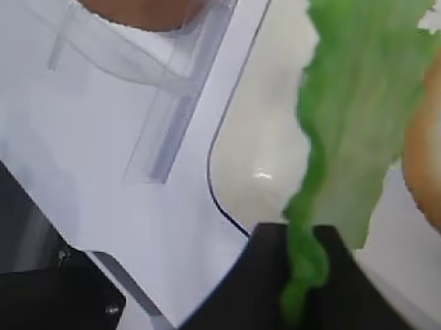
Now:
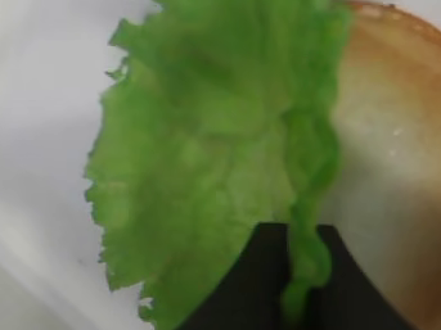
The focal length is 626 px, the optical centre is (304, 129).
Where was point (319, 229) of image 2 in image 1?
on the gripper
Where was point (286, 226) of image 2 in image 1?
on the gripper
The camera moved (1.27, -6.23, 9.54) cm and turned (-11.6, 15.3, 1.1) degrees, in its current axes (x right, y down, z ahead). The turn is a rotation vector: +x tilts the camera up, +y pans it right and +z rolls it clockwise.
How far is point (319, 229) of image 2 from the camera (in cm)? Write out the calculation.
Match in image 1: it moves with the camera, so can't triangulate
Depth ≈ 11.6 cm
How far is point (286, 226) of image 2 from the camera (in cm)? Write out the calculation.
Match in image 1: it moves with the camera, so can't triangulate
Depth ≈ 11.7 cm
